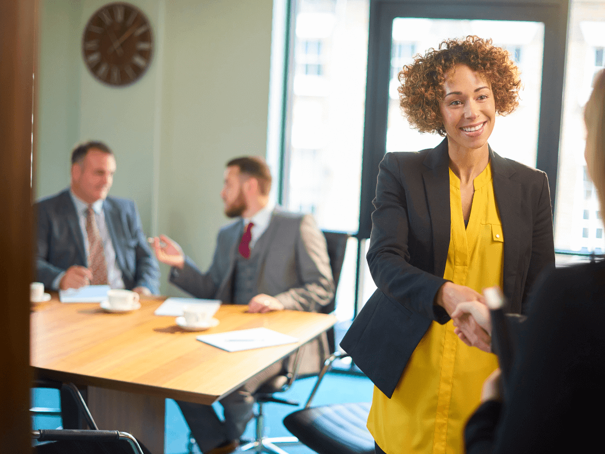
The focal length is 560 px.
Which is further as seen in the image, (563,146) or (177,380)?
(563,146)

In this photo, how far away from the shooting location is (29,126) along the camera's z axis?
47 centimetres

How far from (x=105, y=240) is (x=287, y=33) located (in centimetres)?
213

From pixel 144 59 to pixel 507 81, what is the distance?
3508 millimetres

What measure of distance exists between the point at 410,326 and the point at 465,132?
43cm

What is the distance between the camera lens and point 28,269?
470mm

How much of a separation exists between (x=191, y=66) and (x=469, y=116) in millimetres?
3444

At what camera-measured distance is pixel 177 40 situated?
4.19 metres

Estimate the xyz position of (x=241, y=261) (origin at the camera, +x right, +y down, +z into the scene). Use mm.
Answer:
(-326, 185, 3015)

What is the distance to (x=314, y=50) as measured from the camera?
429cm

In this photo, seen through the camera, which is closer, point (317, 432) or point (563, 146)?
point (317, 432)

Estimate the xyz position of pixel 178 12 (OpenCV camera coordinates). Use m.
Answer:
(-0.92, -1.58, 4.15)

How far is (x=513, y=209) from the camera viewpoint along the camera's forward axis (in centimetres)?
119

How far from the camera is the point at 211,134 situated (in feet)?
13.8

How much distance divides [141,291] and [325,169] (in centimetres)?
182

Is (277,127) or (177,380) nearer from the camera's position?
(177,380)

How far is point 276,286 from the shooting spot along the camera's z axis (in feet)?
9.60

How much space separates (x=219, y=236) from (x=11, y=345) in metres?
2.72

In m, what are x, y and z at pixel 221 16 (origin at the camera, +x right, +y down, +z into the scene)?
(-0.59, -1.54, 4.10)

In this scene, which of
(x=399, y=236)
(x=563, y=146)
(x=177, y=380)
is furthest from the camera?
(x=563, y=146)

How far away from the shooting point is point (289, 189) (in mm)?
4435

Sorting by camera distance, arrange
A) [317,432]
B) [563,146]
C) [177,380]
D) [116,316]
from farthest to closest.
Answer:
[563,146] > [116,316] > [317,432] > [177,380]

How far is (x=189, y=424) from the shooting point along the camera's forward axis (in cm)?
250
